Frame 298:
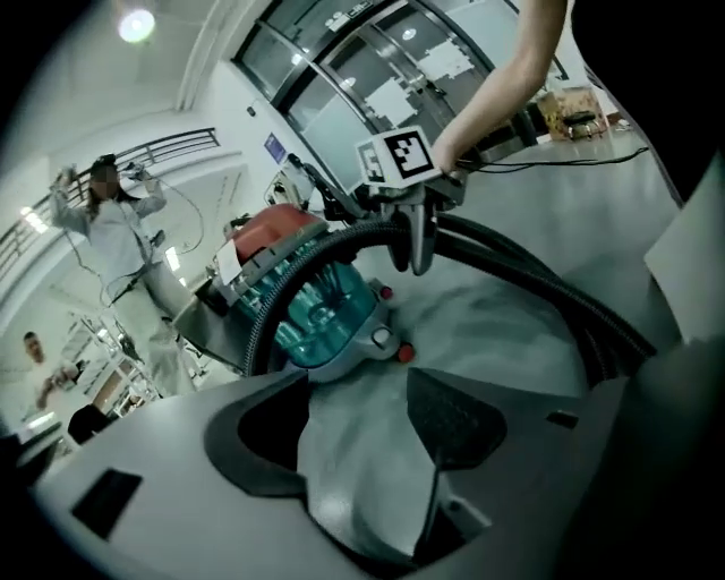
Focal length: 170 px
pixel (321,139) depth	214.3 centimeters
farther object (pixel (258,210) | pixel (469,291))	Pixel (258,210)
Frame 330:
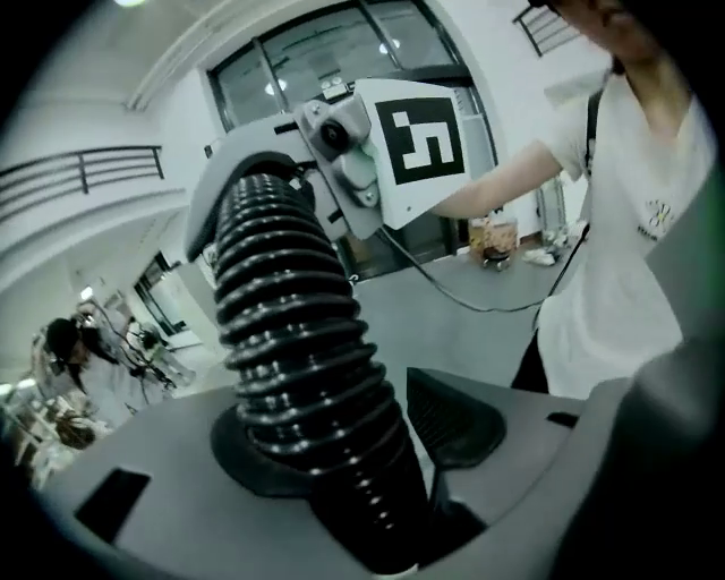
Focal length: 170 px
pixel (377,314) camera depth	198.0 centimeters
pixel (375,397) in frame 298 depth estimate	31.3 centimeters
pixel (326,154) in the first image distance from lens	227.9 centimeters
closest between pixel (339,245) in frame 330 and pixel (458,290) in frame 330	Pixel (458,290) in frame 330
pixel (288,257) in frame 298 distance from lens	30.3 centimeters
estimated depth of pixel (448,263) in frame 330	245.1 centimeters
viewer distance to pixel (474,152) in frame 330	185.6 centimeters
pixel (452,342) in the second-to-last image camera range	30.9 centimeters
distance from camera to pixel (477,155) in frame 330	187.4 centimeters
